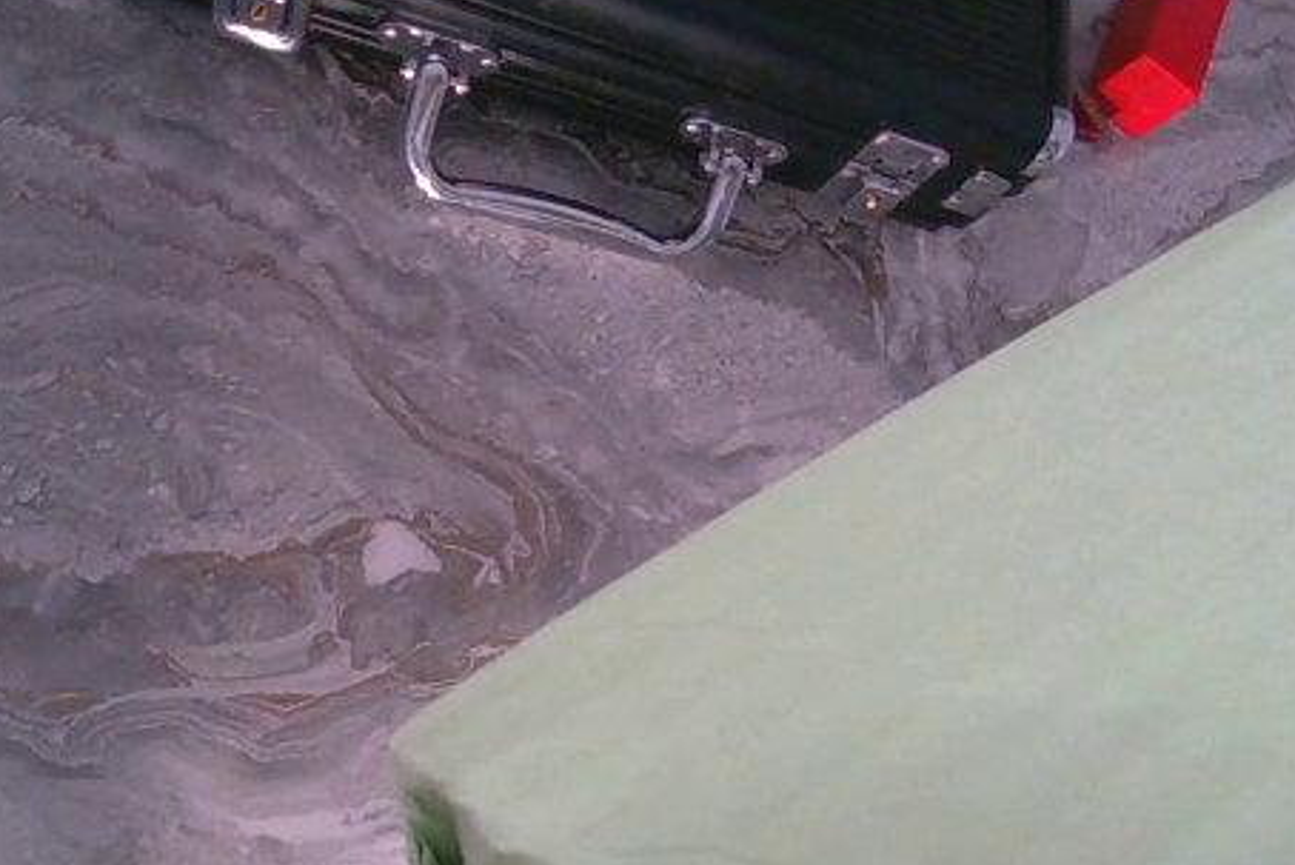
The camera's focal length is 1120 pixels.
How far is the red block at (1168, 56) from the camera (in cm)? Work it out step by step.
Physical size ≈ 4.3 cm
Edge pixels: (1105, 31), (1208, 73)
Size in the image = √((1208 - 1105)² + (73 - 31)²) = 111 px
Distance = focal length × physical size / size in the image = 1120 × 4.3 / 111 = 43.4 cm
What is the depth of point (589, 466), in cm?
34.2
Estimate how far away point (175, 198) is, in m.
0.313
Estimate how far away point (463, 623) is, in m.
0.320
